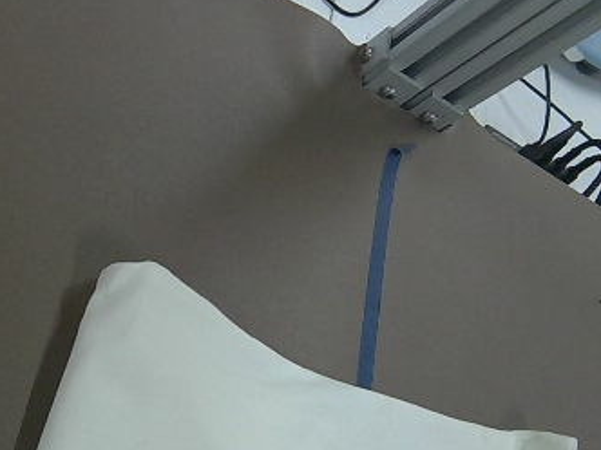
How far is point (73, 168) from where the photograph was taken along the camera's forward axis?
367 millimetres

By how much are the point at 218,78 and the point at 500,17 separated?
0.489 feet

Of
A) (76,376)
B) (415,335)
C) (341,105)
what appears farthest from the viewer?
(341,105)

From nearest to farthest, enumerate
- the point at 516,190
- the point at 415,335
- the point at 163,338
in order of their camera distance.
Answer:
the point at 163,338 < the point at 415,335 < the point at 516,190

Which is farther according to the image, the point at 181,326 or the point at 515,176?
the point at 515,176

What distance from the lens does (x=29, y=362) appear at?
0.32 metres

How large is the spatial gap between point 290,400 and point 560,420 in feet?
0.64

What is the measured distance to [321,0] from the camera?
691mm

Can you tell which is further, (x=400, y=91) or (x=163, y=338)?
(x=400, y=91)

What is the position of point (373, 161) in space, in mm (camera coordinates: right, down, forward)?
(41, -36, 492)

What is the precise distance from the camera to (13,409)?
311 millimetres

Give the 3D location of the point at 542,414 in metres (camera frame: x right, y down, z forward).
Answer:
(0.137, 0.109, 0.500)

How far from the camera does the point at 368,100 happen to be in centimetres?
50.8

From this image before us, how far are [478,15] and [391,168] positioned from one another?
0.320ft

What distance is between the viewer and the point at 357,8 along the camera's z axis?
2.343 ft

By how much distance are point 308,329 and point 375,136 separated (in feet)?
0.46

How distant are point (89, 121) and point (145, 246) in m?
0.06

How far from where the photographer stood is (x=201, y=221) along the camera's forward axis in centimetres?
40.0

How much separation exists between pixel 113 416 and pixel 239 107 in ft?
0.60

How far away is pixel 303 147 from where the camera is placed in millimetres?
461

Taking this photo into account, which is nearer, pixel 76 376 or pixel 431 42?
pixel 76 376

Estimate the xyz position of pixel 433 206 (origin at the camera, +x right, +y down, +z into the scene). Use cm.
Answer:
(7.8, -1.1, 51.0)

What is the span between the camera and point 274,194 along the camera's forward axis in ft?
1.43
